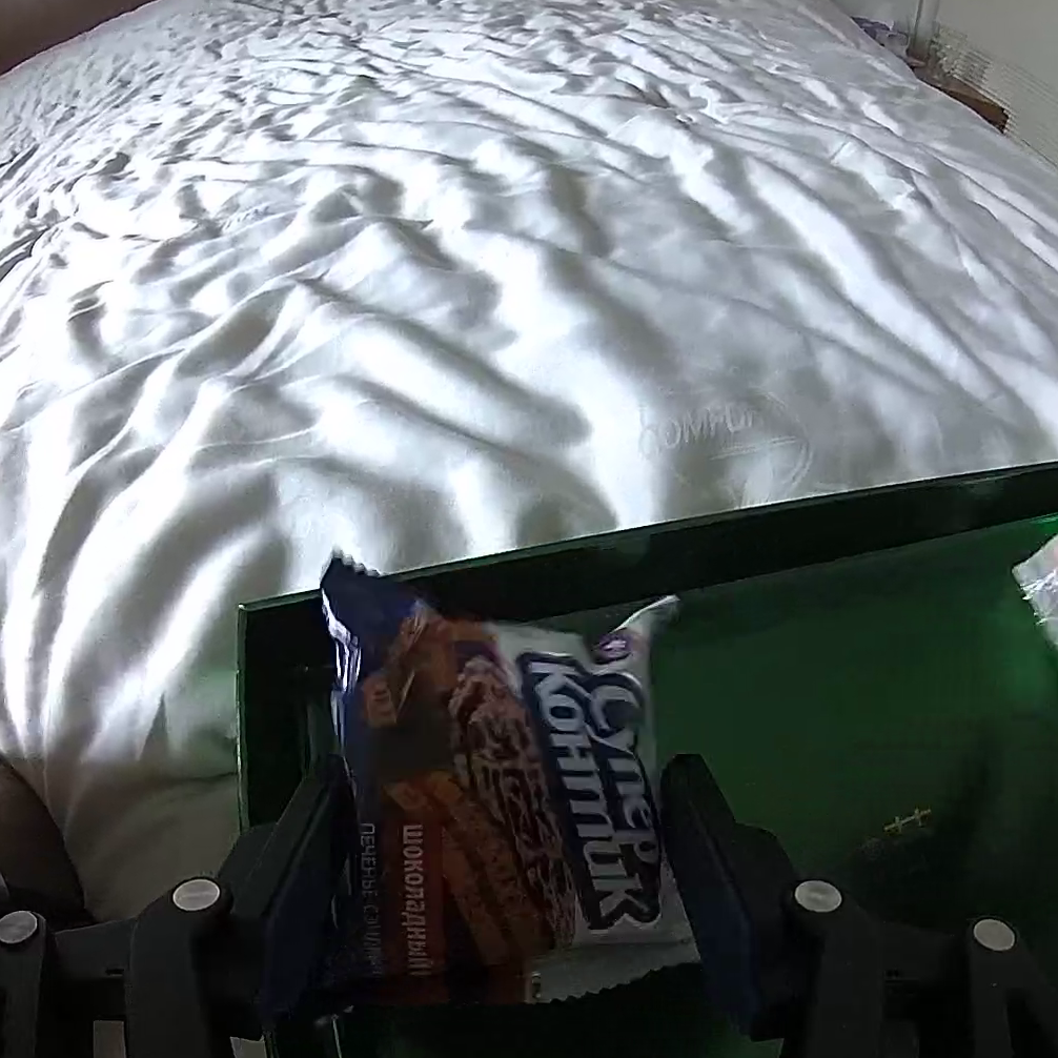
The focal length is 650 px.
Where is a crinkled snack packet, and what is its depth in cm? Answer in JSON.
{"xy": [507, 874], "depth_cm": 9.1}
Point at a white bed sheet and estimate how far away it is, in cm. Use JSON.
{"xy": [495, 238], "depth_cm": 23.5}
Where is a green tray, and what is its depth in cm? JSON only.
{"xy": [857, 665], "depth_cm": 15.1}
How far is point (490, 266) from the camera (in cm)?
22.6
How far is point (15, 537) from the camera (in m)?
0.182
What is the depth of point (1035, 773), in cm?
13.1
